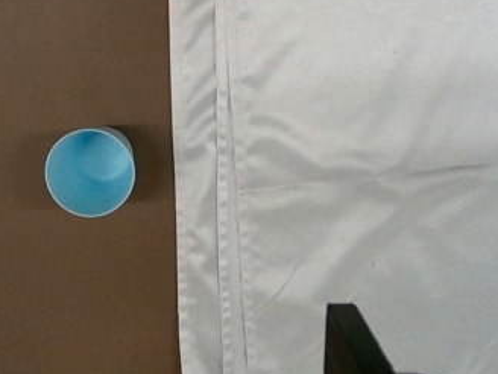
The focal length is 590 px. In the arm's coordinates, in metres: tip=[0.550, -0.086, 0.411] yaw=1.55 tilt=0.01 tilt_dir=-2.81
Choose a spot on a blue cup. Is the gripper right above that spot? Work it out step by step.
Blue cup: at (90, 169)
Going straight down, the gripper lands at: (182, 135)
Error right in the image ≈ -0.091 m
Error up in the image ≈ -0.032 m
Image right, in the arm's axes = (cos(yaw), sin(yaw)) = (cos(1.55), sin(1.55)) = (0.021, 1.000)
Image up, in the arm's axes = (-sin(yaw), cos(yaw)) = (-1.000, 0.021)
Move = error right * image right + error up * image up = -0.091 * (0.021, 1.000) + (-0.032) * (-1.000, 0.021) = (0.030, -0.092) m
Target = tip + move = (0.550, -0.086) + (0.030, -0.092) = (0.580, -0.178) m
Length of the move = sqrt(0.030^2 + (-0.092)^2) = 0.097 m
Lined up (within 0.02 m)? 0.097 >= 0.02, so no
